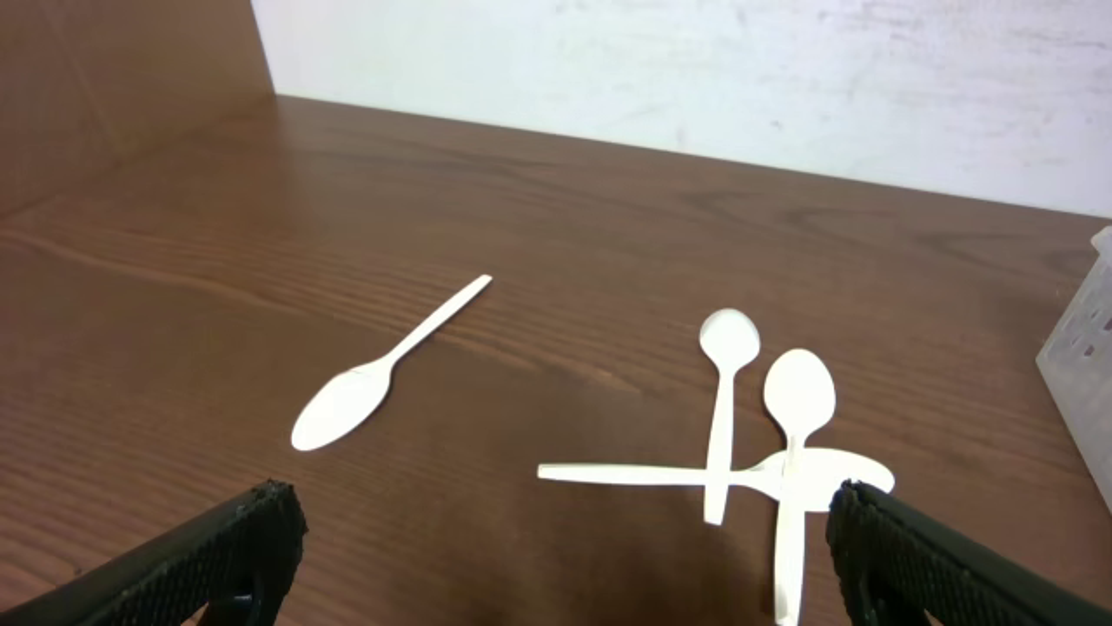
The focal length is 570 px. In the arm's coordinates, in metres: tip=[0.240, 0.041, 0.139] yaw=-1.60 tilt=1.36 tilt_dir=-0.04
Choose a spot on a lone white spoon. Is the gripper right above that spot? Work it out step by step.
Lone white spoon: pixel (383, 366)
Where the gripper would land: below the picture
Gap right in the picture ≈ -0.095 m
Gap up in the picture ≈ 0.185 m
Picture right, in the arm's axes = (cos(yaw), sin(yaw)) = (cos(-1.60), sin(-1.60)) = (-0.029, -1.000)
Picture up, in the arm's axes = (-sin(yaw), cos(yaw)) = (1.000, -0.029)
Move = gap right * picture right + gap up * picture up = -0.095 * (-0.029, -1.000) + 0.185 * (1.000, -0.029) = (0.188, 0.090) m
Goal = tip + move = (0.240, 0.041) + (0.188, 0.090) = (0.428, 0.131) m
Length of the move = sqrt(0.188^2 + 0.090^2) = 0.208 m
Lined up (within 0.02 m)? 0.208 >= 0.02, so no
